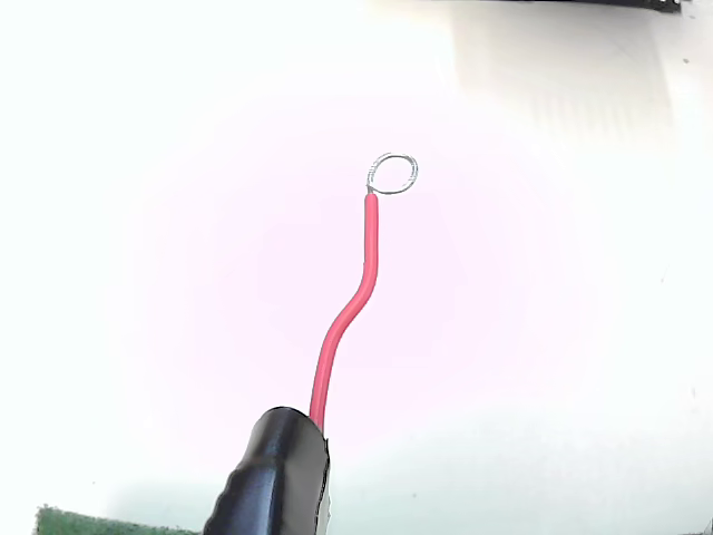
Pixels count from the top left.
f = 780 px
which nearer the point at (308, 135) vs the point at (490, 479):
The point at (490, 479)
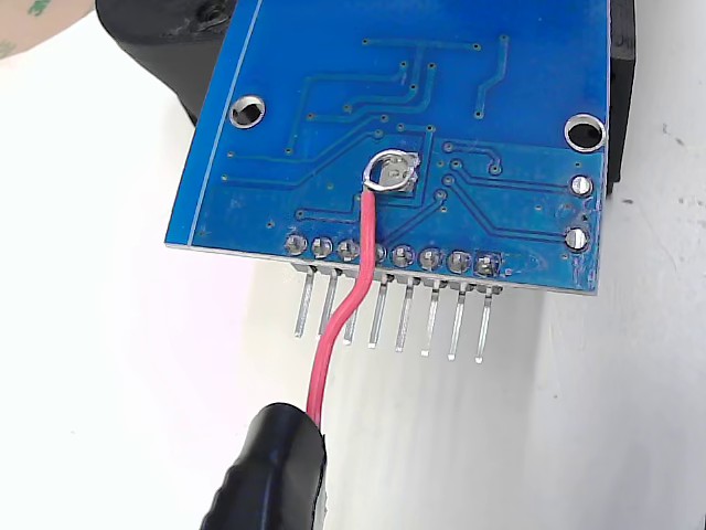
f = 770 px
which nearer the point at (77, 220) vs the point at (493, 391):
The point at (493, 391)
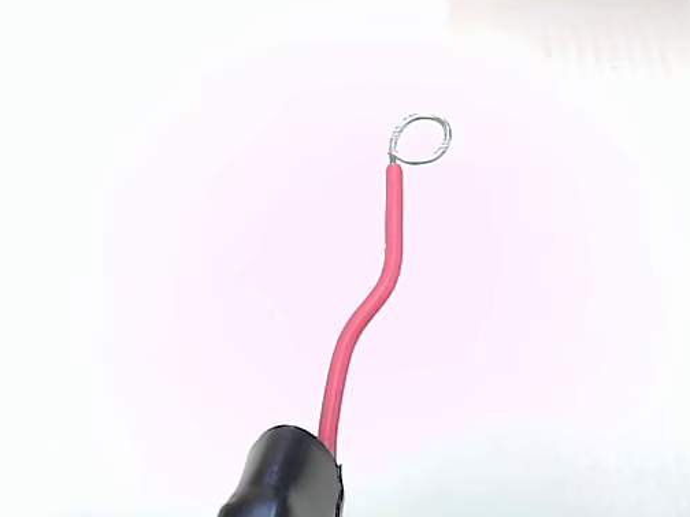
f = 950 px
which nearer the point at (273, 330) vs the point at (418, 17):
The point at (273, 330)
